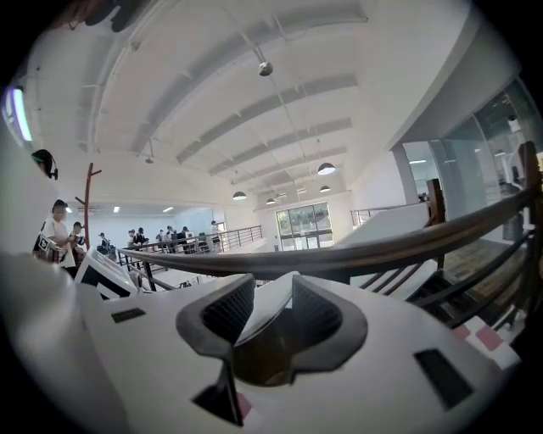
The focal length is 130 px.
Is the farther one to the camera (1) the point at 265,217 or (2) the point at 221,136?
(1) the point at 265,217

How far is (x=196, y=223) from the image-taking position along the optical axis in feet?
17.200

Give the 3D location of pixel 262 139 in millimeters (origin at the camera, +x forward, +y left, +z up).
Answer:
(3820, 350, 2434)

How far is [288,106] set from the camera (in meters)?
2.522

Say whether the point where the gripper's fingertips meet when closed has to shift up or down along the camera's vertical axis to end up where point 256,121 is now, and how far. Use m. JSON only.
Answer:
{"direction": "up", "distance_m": 2.524}

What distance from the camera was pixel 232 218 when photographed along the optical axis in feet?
18.635

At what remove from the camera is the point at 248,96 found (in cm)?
217.8

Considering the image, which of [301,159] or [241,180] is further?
[241,180]

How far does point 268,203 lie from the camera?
6118 millimetres

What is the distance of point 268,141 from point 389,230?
164.23 inches

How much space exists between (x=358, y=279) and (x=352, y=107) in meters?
4.037

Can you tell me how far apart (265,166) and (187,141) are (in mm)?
3303

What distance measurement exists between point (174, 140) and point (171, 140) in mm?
84

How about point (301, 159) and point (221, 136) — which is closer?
point (221, 136)

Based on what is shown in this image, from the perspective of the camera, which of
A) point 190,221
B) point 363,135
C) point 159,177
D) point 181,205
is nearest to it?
point 363,135

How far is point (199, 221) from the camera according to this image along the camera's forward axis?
209.96 inches

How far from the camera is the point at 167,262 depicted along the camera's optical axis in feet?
1.832

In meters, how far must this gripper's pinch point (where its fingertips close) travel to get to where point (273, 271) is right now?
0.250

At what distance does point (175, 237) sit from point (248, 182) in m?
4.137

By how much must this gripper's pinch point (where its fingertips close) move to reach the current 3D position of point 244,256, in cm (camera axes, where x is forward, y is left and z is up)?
(27.5, 8.2, -8.1)

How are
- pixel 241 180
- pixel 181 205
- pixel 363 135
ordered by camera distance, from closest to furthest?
pixel 363 135 < pixel 181 205 < pixel 241 180

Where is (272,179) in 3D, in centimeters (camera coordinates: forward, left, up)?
(610.3, 2.5, 168.5)

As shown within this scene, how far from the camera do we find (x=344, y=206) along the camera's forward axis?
5466 millimetres

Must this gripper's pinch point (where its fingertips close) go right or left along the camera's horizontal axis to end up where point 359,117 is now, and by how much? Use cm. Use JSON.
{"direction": "right", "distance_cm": 230.7}

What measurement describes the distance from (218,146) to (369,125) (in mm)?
4318

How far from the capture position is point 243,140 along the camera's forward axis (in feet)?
12.046

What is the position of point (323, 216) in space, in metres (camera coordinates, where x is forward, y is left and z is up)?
(5.695, -2.343, -0.136)
